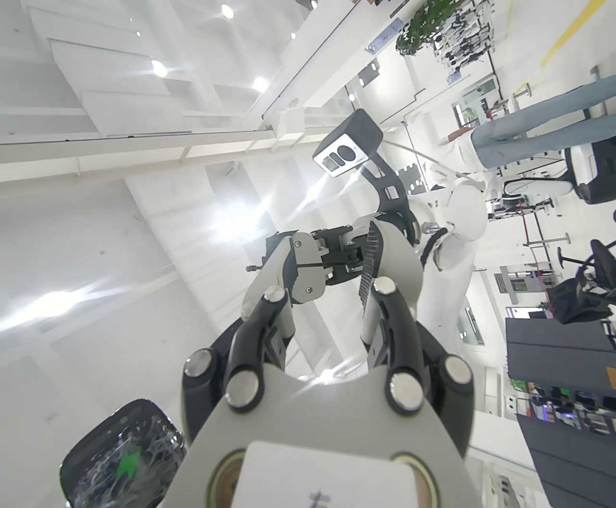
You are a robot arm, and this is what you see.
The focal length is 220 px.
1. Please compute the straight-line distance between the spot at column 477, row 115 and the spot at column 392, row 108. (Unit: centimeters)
Approximately 227.7 centimeters
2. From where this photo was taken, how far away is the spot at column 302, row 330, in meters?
Approximately 5.123 meters
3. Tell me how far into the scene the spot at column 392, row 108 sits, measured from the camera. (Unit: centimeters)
Approximately 653.6 centimeters
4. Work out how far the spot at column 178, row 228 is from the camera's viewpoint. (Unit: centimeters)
Approximately 439.7 centimeters
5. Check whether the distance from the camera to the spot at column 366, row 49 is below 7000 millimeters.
Yep
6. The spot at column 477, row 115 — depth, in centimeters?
Approximately 538.0 centimeters
